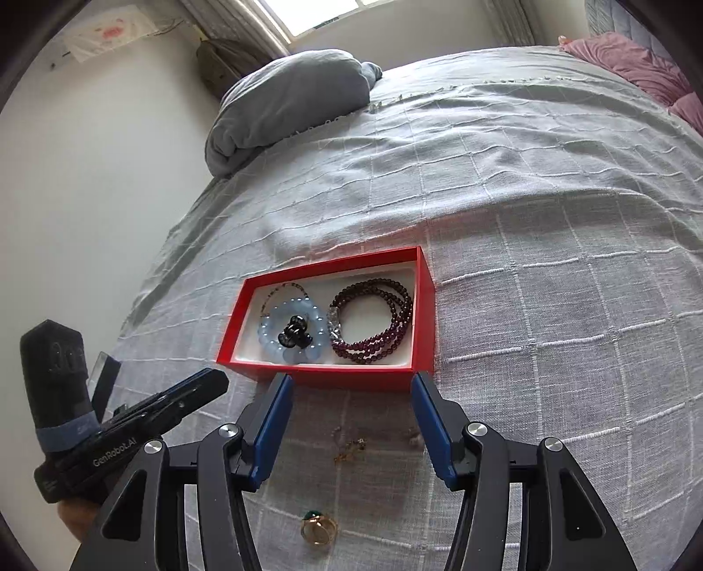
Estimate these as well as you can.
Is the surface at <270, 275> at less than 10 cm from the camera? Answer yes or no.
No.
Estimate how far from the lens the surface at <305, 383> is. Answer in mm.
The surface at <305, 383> sits about 215 mm away.
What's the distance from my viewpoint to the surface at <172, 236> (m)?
0.758 m.
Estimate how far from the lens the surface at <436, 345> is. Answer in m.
It's about 0.199 m away.
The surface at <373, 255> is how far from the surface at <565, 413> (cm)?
Around 18.1 cm.
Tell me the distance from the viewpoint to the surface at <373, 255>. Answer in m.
I'd estimate 0.202 m.
